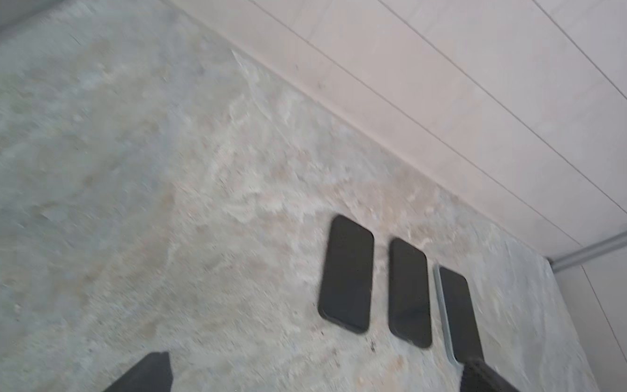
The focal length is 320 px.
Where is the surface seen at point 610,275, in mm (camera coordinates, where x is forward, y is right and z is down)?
(756, 719, 179)

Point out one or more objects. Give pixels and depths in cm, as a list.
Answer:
- phone case (443,313): 49.6 cm

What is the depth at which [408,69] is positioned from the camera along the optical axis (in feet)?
1.866

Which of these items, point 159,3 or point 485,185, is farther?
point 485,185

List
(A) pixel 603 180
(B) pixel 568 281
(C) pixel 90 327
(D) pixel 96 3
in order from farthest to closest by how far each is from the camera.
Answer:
(B) pixel 568 281 → (A) pixel 603 180 → (D) pixel 96 3 → (C) pixel 90 327

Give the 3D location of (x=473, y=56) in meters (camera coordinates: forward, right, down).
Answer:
(0.539, 0.278, -0.226)

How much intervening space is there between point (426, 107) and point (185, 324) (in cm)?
53.8

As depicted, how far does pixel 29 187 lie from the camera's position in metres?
0.287

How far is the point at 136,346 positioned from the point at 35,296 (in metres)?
0.086

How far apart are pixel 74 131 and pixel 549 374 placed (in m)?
0.814

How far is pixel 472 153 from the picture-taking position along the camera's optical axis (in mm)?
670

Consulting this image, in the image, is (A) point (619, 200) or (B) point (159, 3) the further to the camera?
(A) point (619, 200)

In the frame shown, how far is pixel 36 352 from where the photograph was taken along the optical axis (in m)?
0.238

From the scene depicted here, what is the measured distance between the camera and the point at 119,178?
33.4 centimetres

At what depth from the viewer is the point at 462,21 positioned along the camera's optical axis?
1.653 ft

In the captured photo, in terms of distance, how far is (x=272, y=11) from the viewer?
1.751ft

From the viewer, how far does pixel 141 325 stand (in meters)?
0.281

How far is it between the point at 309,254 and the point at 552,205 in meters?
0.655
